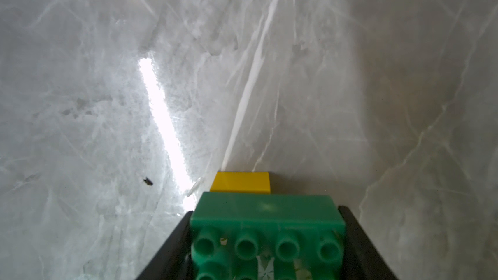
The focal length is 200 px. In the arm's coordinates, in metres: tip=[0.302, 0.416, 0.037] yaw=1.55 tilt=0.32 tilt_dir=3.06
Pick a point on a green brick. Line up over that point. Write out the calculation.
Green brick: pixel (268, 219)
Going straight down, the gripper lands at: (254, 223)
Error right in the picture ~ 0.005 m
Error up in the picture ~ 0.013 m
Picture right, in the arm's axes = (cos(yaw), sin(yaw)) = (cos(1.55), sin(1.55)) = (0.021, 1.000)
Picture up, in the arm's axes = (-sin(yaw), cos(yaw)) = (-1.000, 0.021)
Move = error right * picture right + error up * picture up = 0.005 * (0.021, 1.000) + 0.013 * (-1.000, 0.021) = (-0.013, 0.005) m
Goal = tip + move = (0.302, 0.416) + (-0.013, 0.005) = (0.289, 0.421) m
Length of the move = sqrt((-0.013)**2 + 0.005**2) = 0.014 m
Lined up before the move (within 0.02 m)? 0.014 < 0.02, so yes
